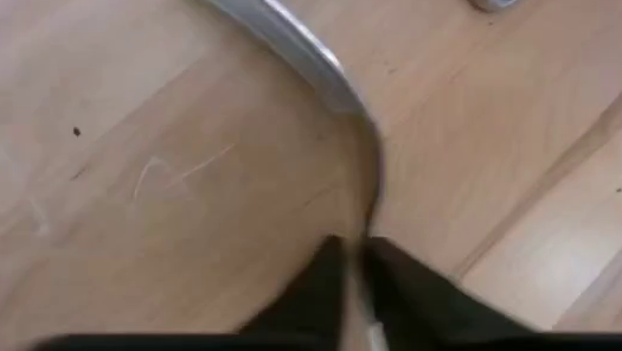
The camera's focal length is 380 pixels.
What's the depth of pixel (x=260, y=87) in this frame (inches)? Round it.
About 4 in.
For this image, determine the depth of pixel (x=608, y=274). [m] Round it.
About 0.13 m.
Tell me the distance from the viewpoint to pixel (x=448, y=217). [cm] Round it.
About 11 cm.
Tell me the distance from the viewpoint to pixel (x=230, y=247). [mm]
About 93 mm.
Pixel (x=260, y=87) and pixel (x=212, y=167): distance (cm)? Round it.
About 2 cm.
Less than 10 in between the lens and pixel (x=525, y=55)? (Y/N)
Y.
